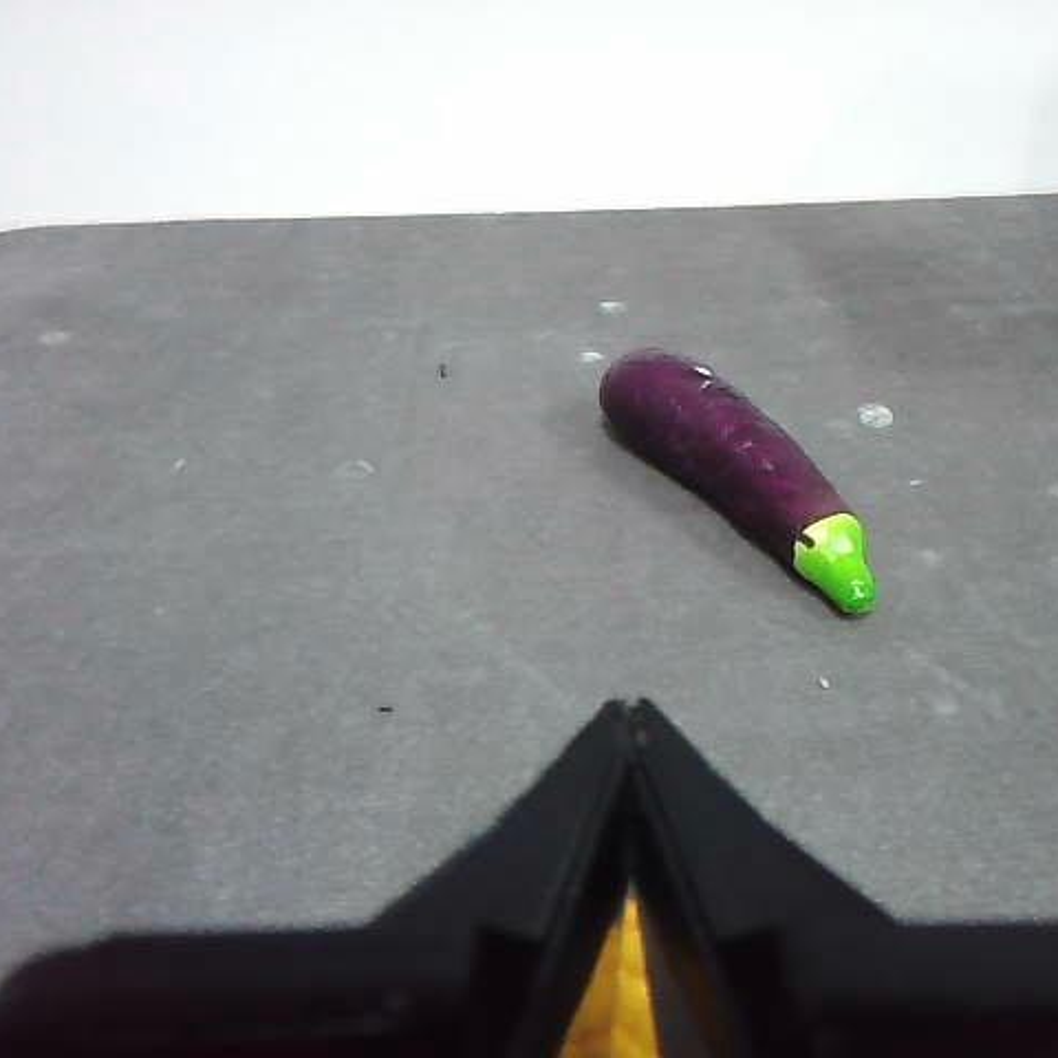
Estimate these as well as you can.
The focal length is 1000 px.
the eggplant at (671, 408) z-depth = 393 mm
the eggplant at (671, 408) est. width = 39 mm
